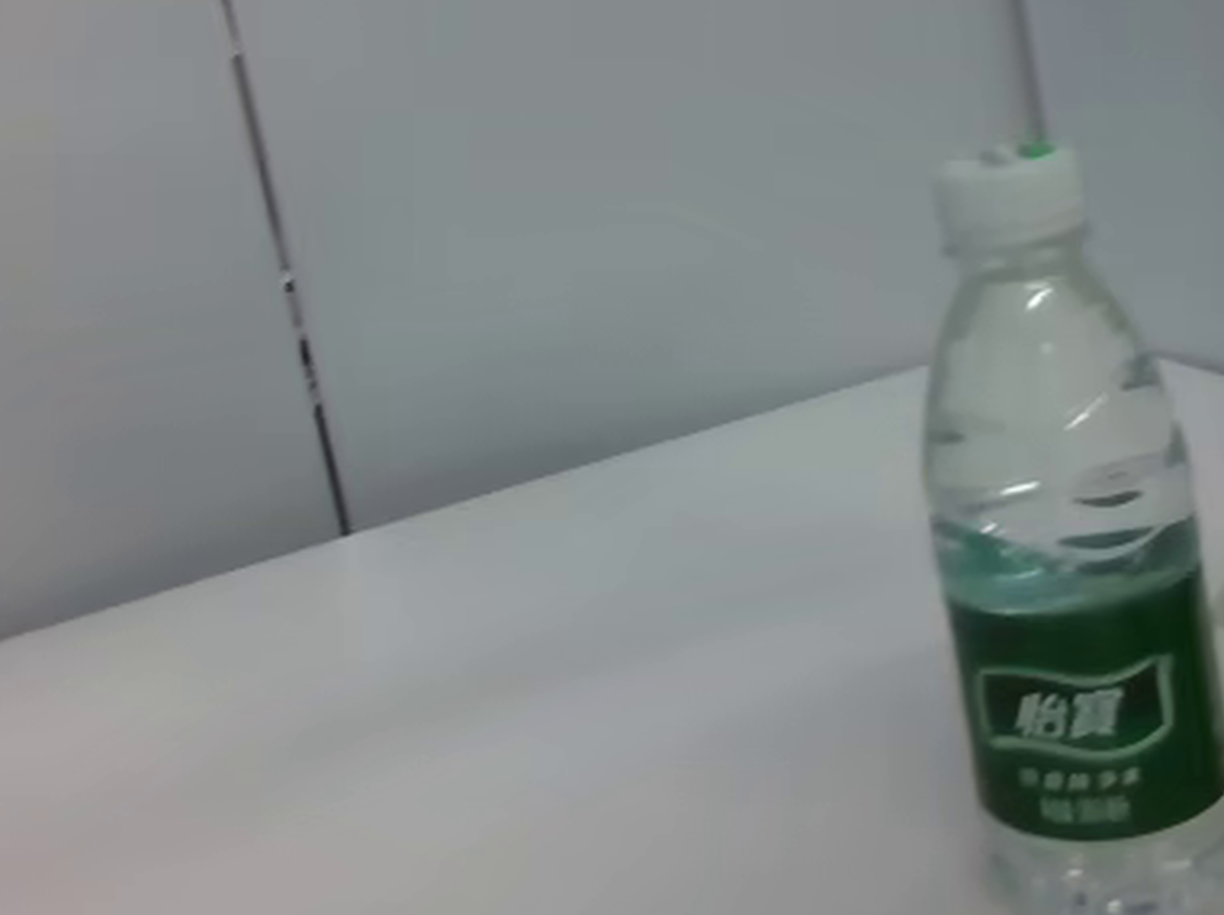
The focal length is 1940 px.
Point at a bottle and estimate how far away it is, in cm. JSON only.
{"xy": [1084, 630], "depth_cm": 42.7}
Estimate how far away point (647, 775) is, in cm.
56.9
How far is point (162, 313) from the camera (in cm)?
82.8
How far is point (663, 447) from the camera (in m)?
0.889
